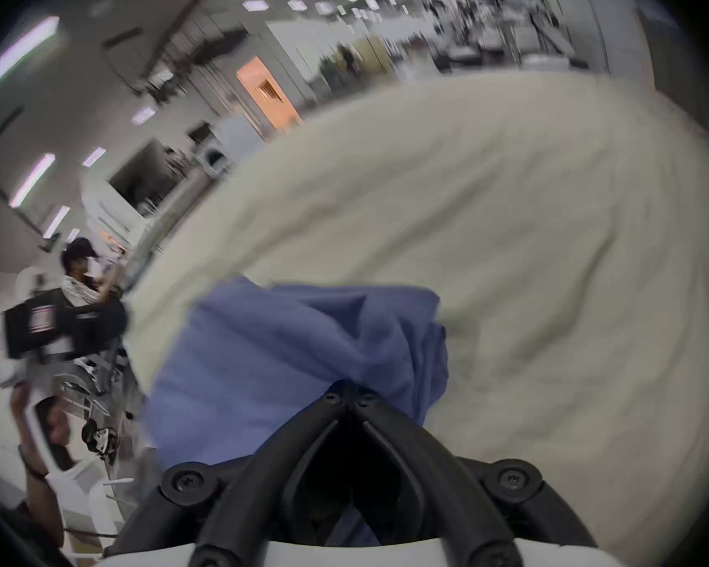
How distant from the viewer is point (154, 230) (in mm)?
1260

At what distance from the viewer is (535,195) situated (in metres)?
0.15

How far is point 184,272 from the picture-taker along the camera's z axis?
0.40 meters

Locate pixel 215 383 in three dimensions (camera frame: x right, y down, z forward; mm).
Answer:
(-95, 68, 134)

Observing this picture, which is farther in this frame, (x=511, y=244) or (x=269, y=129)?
(x=269, y=129)

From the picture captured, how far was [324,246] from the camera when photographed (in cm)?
22.2

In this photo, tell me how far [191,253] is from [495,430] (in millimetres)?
582

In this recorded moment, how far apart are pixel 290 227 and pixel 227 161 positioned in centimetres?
236.6

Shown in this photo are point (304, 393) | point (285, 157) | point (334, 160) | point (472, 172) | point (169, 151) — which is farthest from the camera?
point (169, 151)

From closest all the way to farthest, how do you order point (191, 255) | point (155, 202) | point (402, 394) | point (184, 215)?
point (402, 394)
point (191, 255)
point (184, 215)
point (155, 202)

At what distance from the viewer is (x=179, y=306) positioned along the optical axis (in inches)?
12.37

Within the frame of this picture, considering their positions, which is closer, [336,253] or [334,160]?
[336,253]

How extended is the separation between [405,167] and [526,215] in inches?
6.02

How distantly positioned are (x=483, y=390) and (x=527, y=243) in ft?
0.33

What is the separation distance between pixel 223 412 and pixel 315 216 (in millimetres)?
221

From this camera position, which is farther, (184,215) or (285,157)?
(184,215)

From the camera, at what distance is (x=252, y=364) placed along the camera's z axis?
13.0 cm

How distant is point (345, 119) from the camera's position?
54.6 centimetres

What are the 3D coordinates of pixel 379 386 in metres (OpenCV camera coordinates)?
(0.011, 0.043, 0.093)

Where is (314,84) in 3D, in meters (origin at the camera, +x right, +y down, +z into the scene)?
(-1.111, -5.747, 5.158)

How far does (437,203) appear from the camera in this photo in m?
0.19

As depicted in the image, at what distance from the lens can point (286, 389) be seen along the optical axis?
4.68 inches

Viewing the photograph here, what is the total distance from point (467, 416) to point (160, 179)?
8.53 metres
